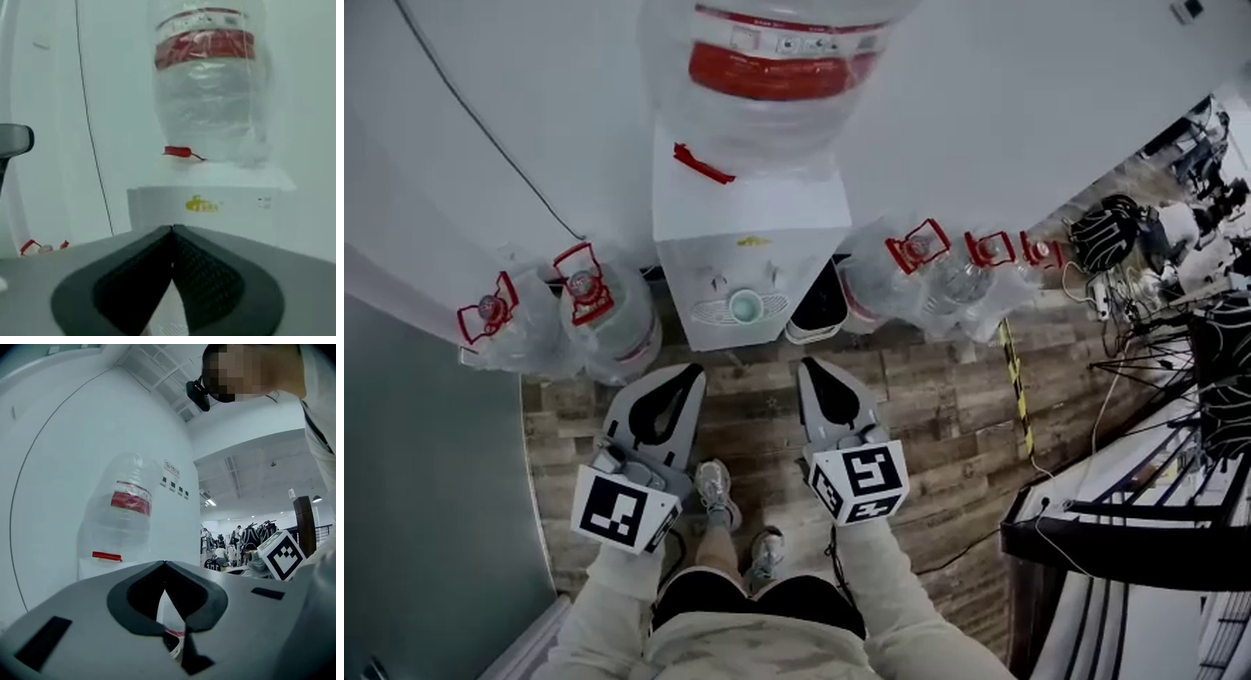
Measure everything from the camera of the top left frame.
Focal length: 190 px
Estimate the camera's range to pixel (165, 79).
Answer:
35.0cm
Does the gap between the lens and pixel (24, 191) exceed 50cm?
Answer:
yes
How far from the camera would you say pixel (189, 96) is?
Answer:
32.8cm
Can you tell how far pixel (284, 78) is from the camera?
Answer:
44.8cm
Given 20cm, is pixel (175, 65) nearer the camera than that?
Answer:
no
